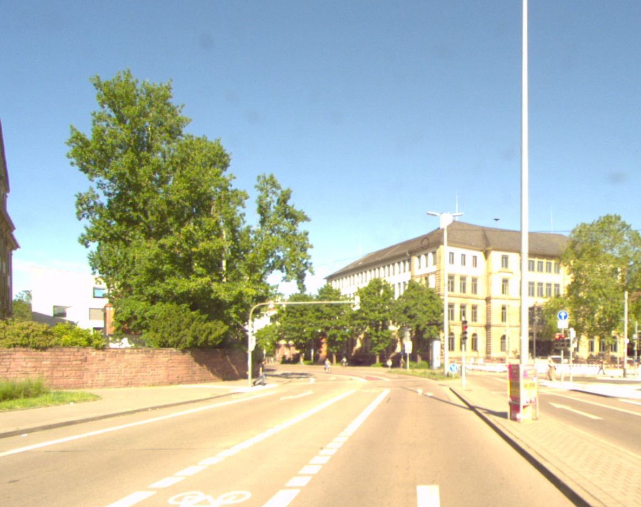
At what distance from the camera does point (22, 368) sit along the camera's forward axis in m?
26.0

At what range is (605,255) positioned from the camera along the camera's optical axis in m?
58.9

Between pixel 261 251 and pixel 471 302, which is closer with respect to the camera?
pixel 261 251

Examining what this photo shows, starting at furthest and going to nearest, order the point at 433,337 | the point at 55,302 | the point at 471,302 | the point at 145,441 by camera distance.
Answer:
the point at 55,302
the point at 471,302
the point at 433,337
the point at 145,441

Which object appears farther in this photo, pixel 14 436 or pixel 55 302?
pixel 55 302

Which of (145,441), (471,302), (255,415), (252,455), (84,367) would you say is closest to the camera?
(252,455)

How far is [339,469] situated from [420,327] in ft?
206

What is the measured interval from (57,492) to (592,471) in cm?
729

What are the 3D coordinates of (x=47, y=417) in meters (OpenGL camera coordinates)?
(-7.75, -4.86, -15.42)

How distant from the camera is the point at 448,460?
24.1 ft

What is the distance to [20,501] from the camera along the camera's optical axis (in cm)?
664

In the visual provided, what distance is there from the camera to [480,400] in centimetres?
1591

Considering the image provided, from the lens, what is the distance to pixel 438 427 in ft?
36.0

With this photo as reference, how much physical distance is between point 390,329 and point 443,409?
63.5 meters

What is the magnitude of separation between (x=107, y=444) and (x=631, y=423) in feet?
40.5

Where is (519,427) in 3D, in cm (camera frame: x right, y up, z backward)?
(429, -363, -956)

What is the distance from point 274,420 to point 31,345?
56.3ft

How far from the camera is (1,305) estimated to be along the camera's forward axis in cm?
5242

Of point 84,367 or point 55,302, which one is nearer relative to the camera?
point 84,367

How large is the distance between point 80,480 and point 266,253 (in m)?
29.7

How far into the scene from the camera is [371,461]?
766 centimetres

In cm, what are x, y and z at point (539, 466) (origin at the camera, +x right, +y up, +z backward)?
(303, -288, -599)

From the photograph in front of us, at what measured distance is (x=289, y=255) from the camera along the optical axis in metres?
36.7
